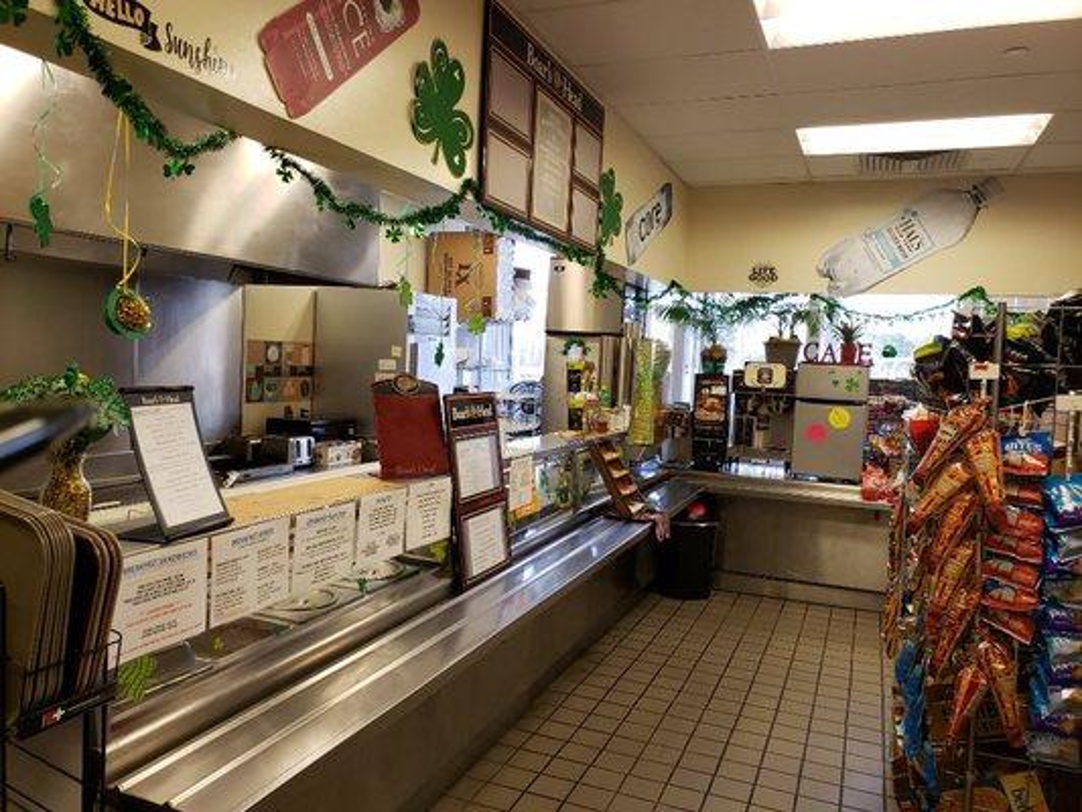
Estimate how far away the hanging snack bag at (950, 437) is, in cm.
247.1
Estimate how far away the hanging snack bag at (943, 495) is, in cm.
242.4
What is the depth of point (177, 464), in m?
1.640
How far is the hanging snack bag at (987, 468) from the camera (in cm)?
225.6
